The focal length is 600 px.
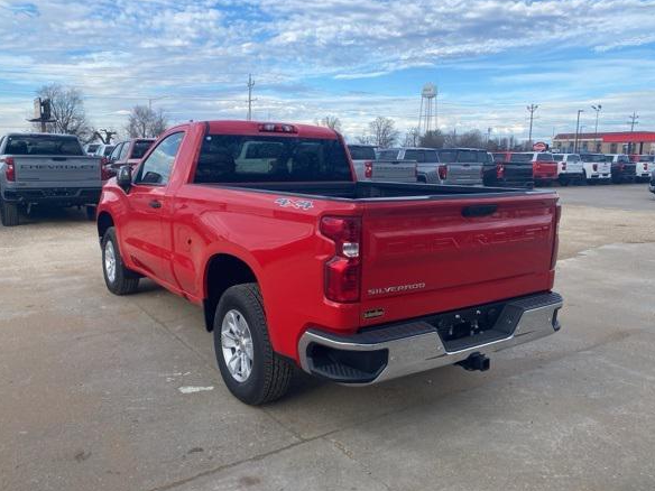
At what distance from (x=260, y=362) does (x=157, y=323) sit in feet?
7.97

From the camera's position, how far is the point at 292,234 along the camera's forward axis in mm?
3462

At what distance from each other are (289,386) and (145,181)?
265cm

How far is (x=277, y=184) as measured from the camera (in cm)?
533

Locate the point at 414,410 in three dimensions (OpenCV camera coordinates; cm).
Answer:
(60, 114, 416)

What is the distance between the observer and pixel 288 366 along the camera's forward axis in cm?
396

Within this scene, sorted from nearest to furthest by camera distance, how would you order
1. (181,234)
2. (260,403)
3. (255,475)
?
(255,475)
(260,403)
(181,234)

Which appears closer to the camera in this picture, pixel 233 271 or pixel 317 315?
pixel 317 315

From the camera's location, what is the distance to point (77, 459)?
3438 millimetres

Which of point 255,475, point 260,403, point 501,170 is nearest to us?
point 255,475

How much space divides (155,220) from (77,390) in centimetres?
166

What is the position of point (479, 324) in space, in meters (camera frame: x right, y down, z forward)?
(0.99, 0.52, 3.94)

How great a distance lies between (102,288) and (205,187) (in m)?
3.59

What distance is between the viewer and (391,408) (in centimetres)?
418

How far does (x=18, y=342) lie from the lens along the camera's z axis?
5.37 metres

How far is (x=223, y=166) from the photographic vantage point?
16.8ft

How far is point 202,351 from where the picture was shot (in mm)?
5232

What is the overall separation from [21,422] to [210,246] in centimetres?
167

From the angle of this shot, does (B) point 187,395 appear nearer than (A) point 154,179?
Yes

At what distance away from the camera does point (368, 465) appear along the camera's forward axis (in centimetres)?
342

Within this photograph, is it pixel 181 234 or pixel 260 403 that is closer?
pixel 260 403

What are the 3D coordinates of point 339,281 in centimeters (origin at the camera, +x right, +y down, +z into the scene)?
(6, 19, 320)

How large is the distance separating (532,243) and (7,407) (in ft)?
12.2
